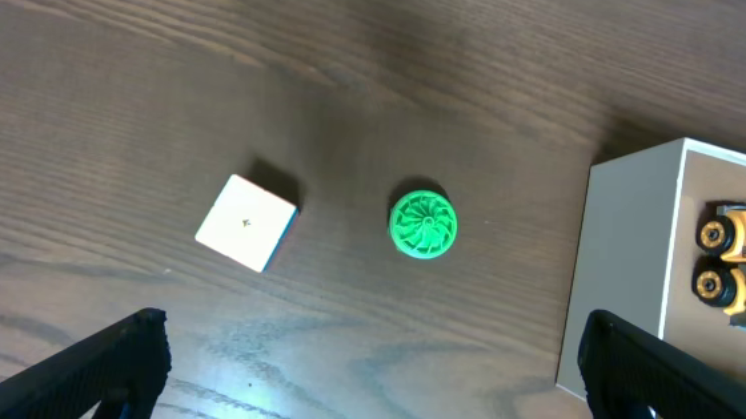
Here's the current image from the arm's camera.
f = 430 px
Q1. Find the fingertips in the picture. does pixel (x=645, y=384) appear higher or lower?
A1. Pixel (x=645, y=384) is lower in the picture.

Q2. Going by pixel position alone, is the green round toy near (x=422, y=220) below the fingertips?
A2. No.

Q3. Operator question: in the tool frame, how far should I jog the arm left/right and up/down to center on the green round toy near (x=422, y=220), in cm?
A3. The gripper should go 4.2 cm to the right and 9.9 cm down.

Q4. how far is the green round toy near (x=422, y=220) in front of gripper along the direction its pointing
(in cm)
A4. 20.9 cm more.

